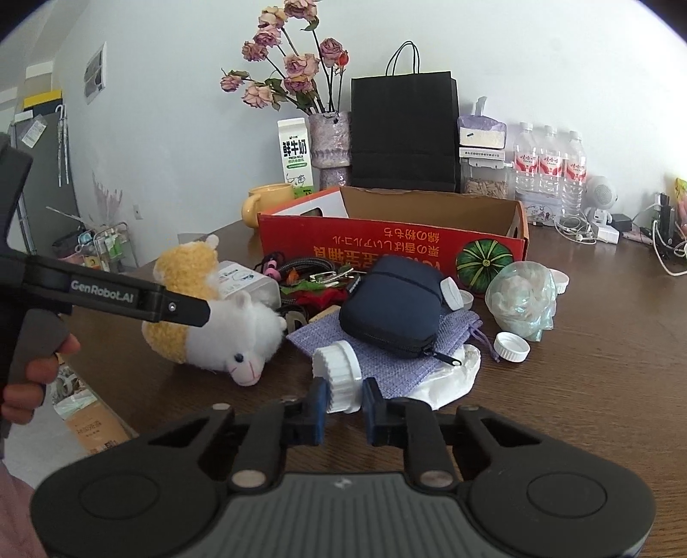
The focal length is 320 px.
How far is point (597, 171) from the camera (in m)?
0.54
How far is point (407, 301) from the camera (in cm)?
23.3
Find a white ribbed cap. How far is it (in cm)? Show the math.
Pixel: (335, 363)
Endpoints: (327, 346), (352, 412)
Apparent span = √((352 - 327)² + (412 - 346)²) = 71 px
Real span ≈ 3.3 cm
Distance from the camera = focal length · real span / apparent span = 320 · 3.3 / 71 = 14.9 cm
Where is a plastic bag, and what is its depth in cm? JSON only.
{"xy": [521, 295], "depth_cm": 22.5}
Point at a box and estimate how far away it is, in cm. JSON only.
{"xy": [342, 225], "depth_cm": 34.8}
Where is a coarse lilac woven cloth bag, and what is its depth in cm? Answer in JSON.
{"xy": [397, 376], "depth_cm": 19.7}
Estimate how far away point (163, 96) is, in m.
1.00
